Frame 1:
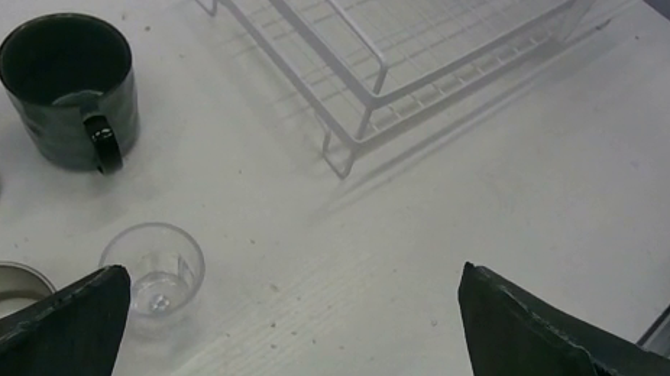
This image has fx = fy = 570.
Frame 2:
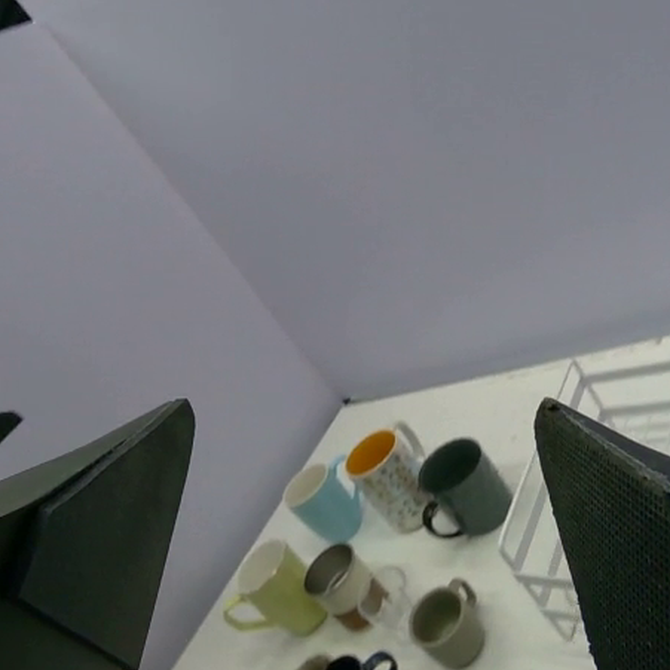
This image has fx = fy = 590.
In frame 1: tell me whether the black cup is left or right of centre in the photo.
left

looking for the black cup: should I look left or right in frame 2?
right

